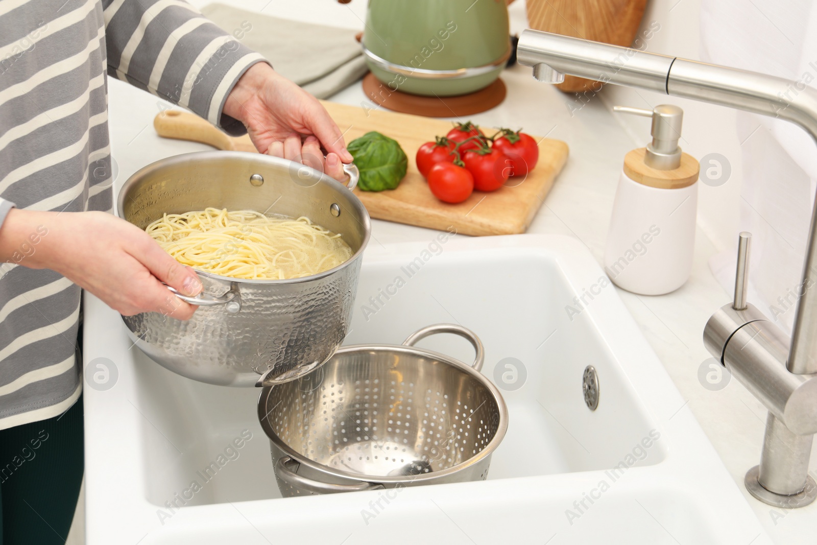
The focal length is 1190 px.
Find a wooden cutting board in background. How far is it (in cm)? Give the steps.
Location: (412, 189)
Endpoints: (157, 118), (543, 199)
Size in pixels = √((543 - 157)² + (199 - 118)²) = 394 px
Real size ≈ 43.7 cm
Distance from the camera = focal length · real size / size in pixels = 1190 · 43.7 / 394 = 132.0 cm
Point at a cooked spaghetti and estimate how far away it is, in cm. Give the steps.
Location: (249, 244)
Endpoints: (145, 230), (351, 254)
Size in pixels = √((351 - 145)² + (254 - 230)²) = 207 px
Real size ≈ 18.3 cm
Distance from the camera = focal length · real size / size in pixels = 1190 · 18.3 / 207 = 105.2 cm
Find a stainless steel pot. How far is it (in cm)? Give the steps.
Location: (250, 306)
Endpoints: (233, 151), (267, 381)
Size in pixels = √((267 - 233)² + (381 - 151)²) = 232 px
Real size ≈ 18.8 cm
Distance from the camera = focal length · real size / size in pixels = 1190 · 18.8 / 232 = 96.4 cm
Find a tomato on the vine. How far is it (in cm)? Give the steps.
Location: (518, 150)
Endpoints: (501, 129), (533, 169)
Size in pixels = √((533 - 501)² + (169 - 129)²) = 51 px
Real size ≈ 5.7 cm
Distance from the camera = focal length · real size / size in pixels = 1190 · 5.7 / 51 = 133.0 cm
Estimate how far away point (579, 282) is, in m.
1.131
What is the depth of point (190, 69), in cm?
114.6
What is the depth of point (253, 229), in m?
1.065
